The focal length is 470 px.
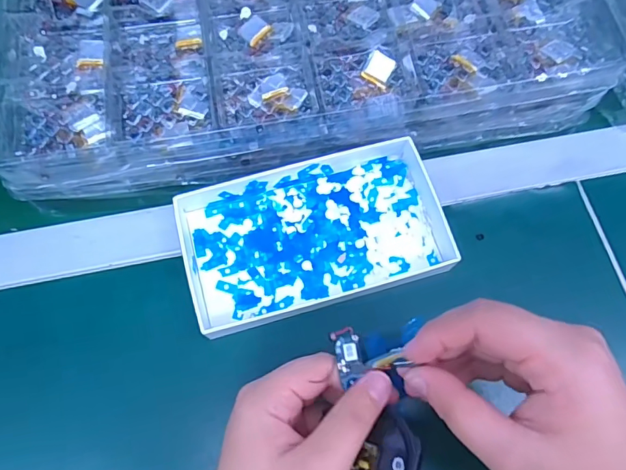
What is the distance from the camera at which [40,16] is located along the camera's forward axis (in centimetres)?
35.3

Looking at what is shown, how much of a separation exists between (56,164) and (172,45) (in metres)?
0.123

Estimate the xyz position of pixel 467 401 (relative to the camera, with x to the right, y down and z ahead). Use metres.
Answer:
(0.067, 0.072, 0.203)

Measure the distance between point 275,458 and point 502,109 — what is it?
28.7 cm

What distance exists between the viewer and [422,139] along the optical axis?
361mm

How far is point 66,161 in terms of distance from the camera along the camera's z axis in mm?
317

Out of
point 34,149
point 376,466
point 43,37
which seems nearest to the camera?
point 376,466

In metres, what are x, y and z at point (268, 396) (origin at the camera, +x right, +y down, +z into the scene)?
(-0.021, 0.077, 0.223)

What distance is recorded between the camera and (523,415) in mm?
195

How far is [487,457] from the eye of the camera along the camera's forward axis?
0.635ft

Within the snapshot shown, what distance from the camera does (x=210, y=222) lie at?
34.1 cm

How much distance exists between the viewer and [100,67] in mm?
346

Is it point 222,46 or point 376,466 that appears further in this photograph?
point 222,46

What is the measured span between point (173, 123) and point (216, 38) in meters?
0.079

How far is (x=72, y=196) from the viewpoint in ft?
1.124

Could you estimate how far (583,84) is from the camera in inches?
13.42

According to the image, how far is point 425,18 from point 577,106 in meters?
0.134

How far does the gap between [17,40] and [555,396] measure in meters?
0.404

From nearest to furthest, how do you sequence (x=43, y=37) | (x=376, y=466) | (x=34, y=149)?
1. (x=376, y=466)
2. (x=34, y=149)
3. (x=43, y=37)

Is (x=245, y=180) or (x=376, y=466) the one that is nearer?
(x=376, y=466)

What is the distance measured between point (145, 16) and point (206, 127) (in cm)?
11.1

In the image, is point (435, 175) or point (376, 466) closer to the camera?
point (376, 466)

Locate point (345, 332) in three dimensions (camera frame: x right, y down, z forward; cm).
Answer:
(1.7, 5.0, 24.1)
